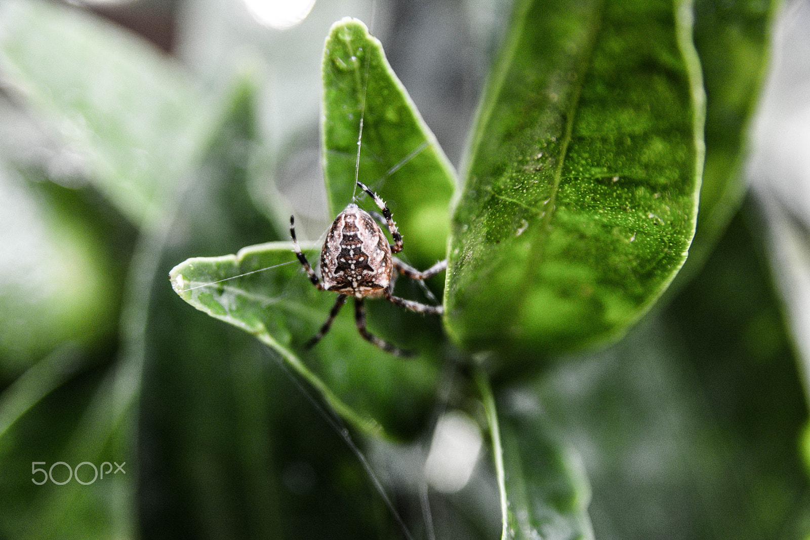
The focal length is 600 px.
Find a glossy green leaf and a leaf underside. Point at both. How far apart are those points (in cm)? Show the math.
Glossy green leaf: at (297, 320), depth ≈ 5.8 cm
Leaf underside: at (382, 142), depth ≈ 5.7 cm
Difference across the image ≈ 1.9 cm
Depth difference = 5.8 - 5.7 = 0.1 cm
Distance = √(difference across the image² + depth difference²) = √(1.9² + 0.1²) = 1.9 cm
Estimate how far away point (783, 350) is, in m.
0.081
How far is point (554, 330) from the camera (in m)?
0.066
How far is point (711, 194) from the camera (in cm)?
7.1
